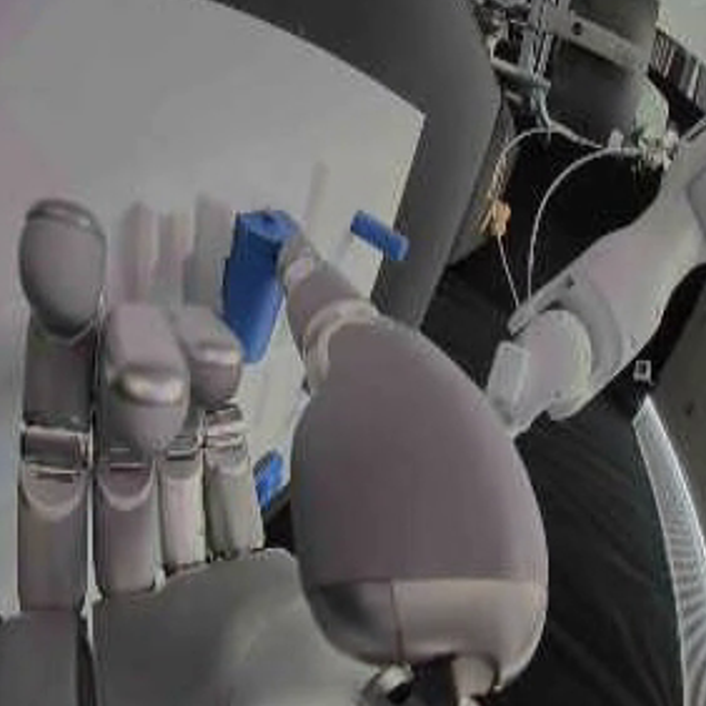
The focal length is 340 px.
Along the depth axis, the surface at 486,301 lies beyond the blue cylinder @ 256,284 by 255 cm.
The distance from the camera to the surface at 108,151 is 8 cm.
Looking through the camera, the surface at 11,179 is about 6 cm away.
The estimated distance from the surface at 284,404 to the blue cylinder @ 256,284 is 17 cm.
Ranking the surface at 334,103 and the surface at 284,404 by depth, the farther comes out as the surface at 284,404.
Looking through the camera, the surface at 261,191 is about 16 cm away.
The z-distance from the camera to the surface at 554,479 is 151 cm.
